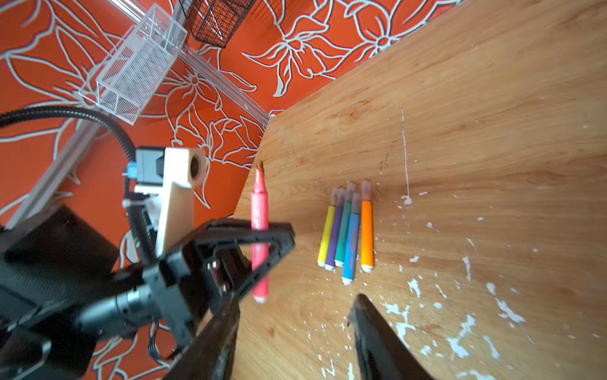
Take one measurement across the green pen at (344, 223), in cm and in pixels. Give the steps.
Real size ≈ 13.5 cm
Endpoints: (338, 266), (351, 183)
Size in pixels = sqrt((351 - 338)^2 + (266 - 183)^2) = 84 px
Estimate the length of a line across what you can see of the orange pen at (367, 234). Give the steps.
Real size ≈ 13.6 cm
Endpoints: (367, 180), (367, 272)
Size in pixels = 272 - 180 = 92 px
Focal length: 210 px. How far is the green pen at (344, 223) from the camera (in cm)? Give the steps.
Distance = focal length * real size / size in pixels = 210 * 13.5 / 84 = 33.8 cm
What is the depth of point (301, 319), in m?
0.35
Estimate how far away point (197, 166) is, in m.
0.19
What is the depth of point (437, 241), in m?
0.25
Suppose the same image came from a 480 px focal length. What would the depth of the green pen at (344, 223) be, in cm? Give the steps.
Distance = focal length * real size / size in pixels = 480 * 13.5 / 84 = 77.1 cm
